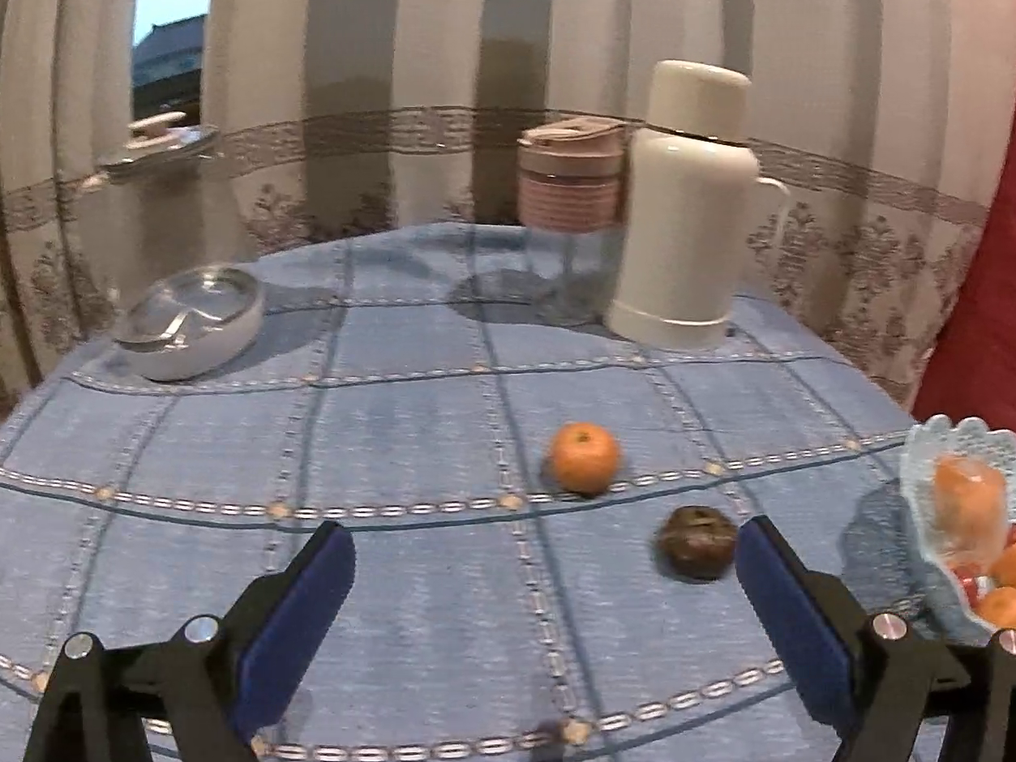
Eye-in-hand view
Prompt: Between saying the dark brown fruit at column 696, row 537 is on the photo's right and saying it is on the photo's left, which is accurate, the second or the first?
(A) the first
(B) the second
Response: (A) the first

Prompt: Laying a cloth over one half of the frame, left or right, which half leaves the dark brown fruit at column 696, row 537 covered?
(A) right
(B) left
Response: (A) right

